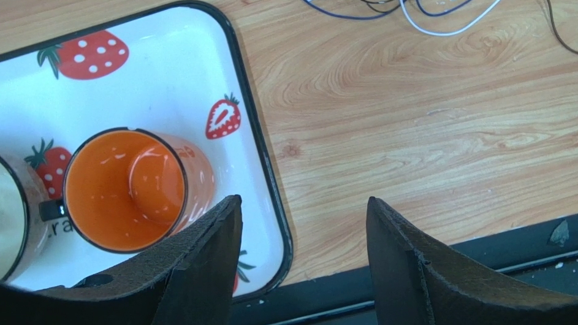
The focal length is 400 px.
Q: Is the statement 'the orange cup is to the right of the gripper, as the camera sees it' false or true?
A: False
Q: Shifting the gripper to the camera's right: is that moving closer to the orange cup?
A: No
